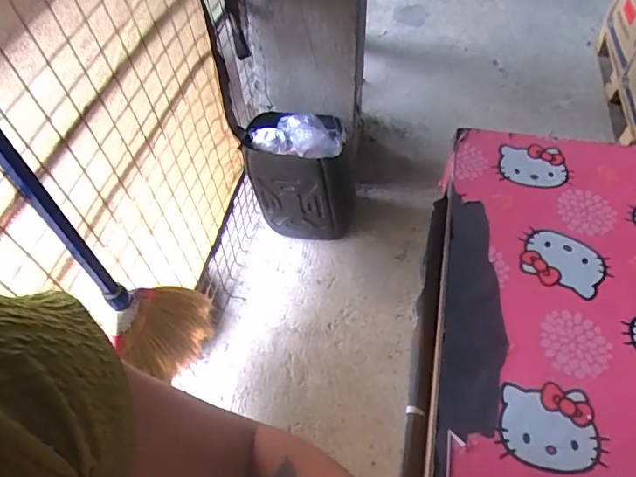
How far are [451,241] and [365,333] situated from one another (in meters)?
0.982

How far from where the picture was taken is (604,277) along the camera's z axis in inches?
20.22

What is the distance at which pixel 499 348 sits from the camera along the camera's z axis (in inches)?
18.45

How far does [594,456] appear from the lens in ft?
1.348

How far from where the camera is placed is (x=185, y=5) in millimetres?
1041

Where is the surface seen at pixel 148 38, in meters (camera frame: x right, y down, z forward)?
(-0.319, -0.379, 0.943)

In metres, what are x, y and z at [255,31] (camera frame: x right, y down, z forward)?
(-0.181, -0.598, 1.445)

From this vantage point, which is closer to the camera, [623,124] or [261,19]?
[261,19]

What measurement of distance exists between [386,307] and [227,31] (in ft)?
2.957

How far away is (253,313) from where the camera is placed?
5.086 ft

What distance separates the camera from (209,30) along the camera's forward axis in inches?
46.70

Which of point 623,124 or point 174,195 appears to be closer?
point 174,195

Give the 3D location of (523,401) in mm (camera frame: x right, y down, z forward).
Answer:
(181, 144, 440)

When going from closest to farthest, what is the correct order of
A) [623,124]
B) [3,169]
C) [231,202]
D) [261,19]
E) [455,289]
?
1. [455,289]
2. [3,169]
3. [261,19]
4. [231,202]
5. [623,124]

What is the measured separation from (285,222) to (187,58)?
0.658 meters

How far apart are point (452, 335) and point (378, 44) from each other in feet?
7.991

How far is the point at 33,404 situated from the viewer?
19.5 centimetres

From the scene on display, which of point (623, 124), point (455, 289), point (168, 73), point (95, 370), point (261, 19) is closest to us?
point (95, 370)

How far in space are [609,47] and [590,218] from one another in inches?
91.84

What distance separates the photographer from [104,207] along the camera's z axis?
34.88 inches

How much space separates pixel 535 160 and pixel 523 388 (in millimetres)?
306

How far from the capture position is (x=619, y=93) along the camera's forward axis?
2.099 metres

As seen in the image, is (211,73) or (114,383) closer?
(114,383)
